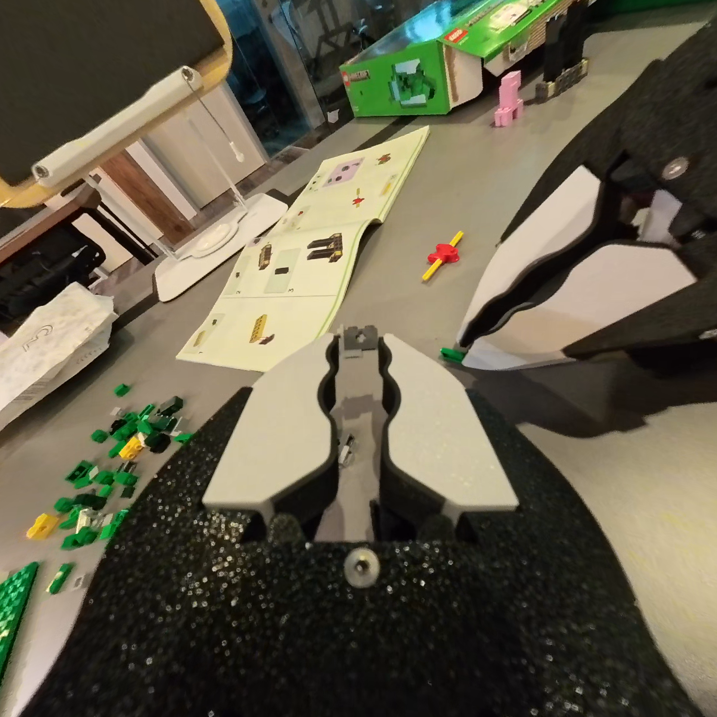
camera-to-spot at (332, 251) distance: 29.2cm
estimated depth of the spot at (26, 386): 33.5cm
range to the spot at (398, 18): 268.8cm
